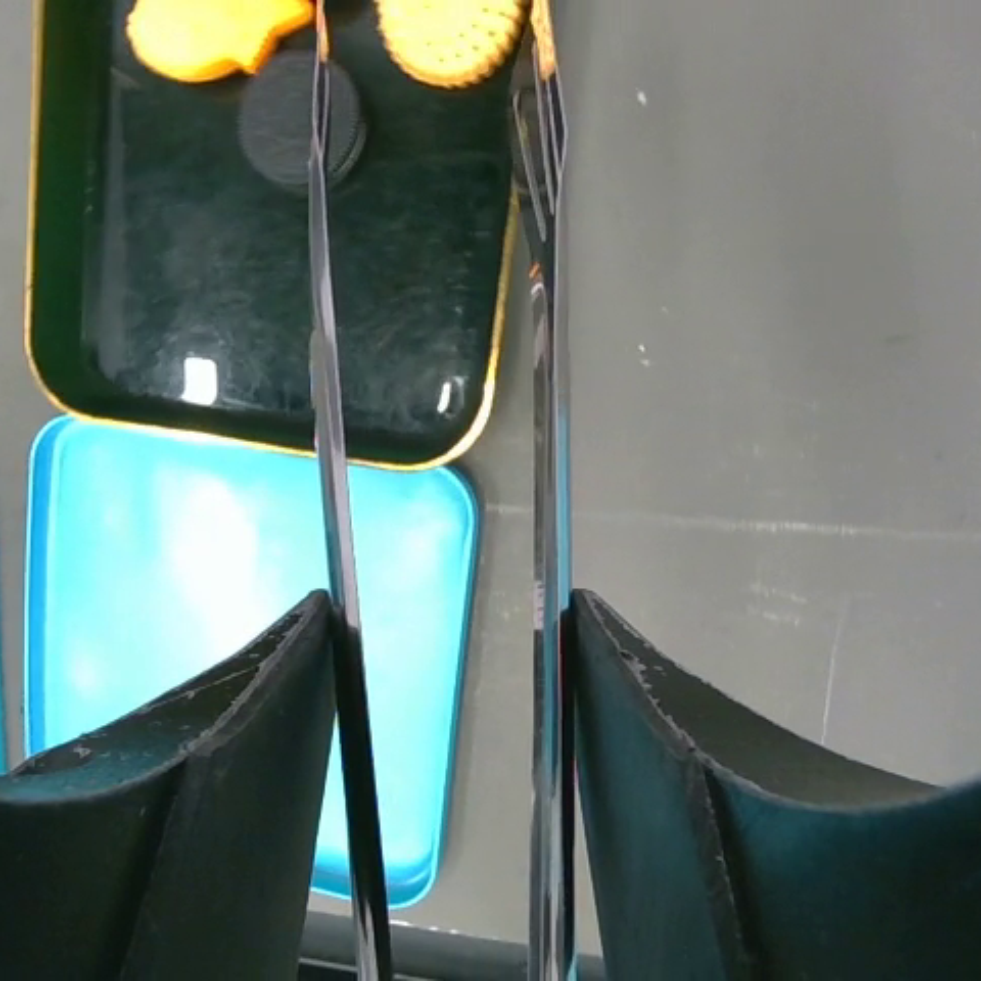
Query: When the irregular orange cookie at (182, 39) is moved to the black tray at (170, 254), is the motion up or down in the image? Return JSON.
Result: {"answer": "down"}
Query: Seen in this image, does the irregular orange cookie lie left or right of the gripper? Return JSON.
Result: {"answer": "left"}
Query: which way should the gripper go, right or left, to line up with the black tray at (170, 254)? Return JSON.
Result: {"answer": "left"}
